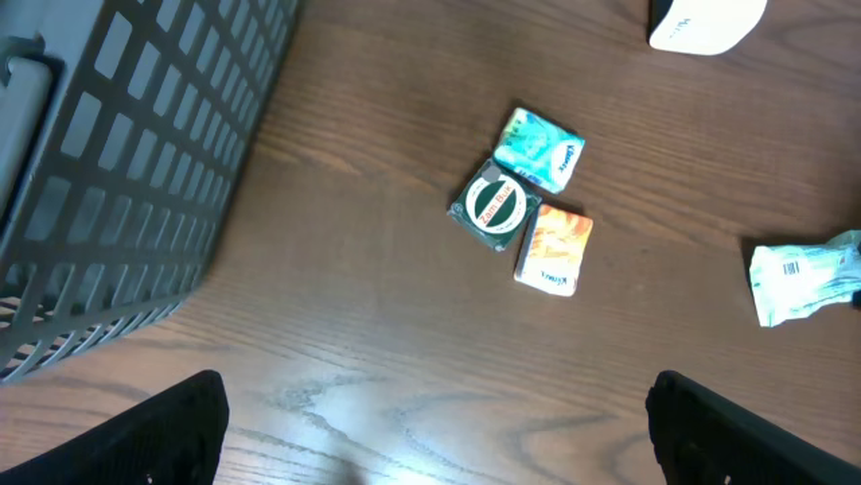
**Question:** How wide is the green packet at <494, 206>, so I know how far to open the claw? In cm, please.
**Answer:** approximately 6.3 cm

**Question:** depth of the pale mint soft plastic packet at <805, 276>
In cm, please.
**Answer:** approximately 41.6 cm

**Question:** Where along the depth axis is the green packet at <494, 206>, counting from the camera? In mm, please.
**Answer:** approximately 400 mm

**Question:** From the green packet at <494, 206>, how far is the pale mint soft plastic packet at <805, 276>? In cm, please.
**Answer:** approximately 31.0 cm

